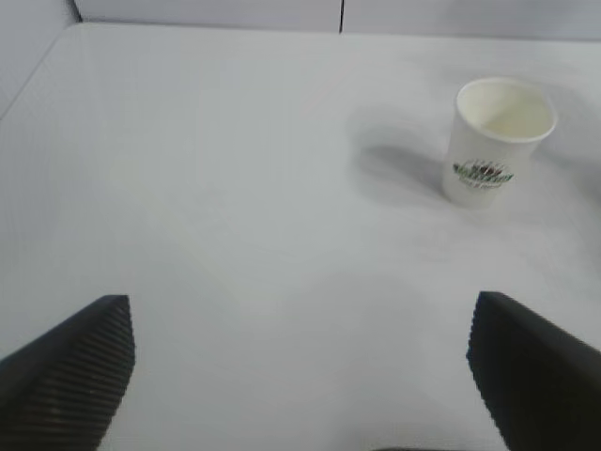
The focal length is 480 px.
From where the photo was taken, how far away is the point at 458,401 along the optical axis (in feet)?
1.266

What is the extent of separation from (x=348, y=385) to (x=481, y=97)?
11.42 inches

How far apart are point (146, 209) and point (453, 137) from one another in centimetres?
30.8

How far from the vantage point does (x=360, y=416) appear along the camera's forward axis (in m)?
0.378

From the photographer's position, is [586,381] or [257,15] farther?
[257,15]

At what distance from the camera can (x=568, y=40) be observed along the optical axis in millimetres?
711

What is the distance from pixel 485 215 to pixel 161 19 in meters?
0.533

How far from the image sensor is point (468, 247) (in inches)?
18.73

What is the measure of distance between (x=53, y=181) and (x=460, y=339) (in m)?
0.431

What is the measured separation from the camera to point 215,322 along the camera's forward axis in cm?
42.1

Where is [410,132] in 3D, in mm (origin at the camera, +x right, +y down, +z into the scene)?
(124, -96, 574)

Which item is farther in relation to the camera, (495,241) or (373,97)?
(373,97)

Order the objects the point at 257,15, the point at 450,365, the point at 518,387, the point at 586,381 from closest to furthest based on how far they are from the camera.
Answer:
the point at 586,381 → the point at 518,387 → the point at 450,365 → the point at 257,15

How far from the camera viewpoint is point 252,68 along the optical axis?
0.636 m

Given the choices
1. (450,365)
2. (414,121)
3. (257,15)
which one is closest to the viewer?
(450,365)

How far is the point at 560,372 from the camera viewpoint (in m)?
0.087

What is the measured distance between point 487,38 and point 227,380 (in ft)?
1.949

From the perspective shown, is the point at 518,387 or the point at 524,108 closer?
the point at 518,387

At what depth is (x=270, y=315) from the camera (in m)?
0.427

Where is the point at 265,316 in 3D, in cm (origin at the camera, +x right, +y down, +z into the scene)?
(-3.6, 9.1, 42.6)

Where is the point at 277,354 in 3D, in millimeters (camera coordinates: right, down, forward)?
(-24, 119, 405)

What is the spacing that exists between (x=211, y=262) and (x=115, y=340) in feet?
1.140

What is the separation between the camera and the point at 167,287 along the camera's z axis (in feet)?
1.444
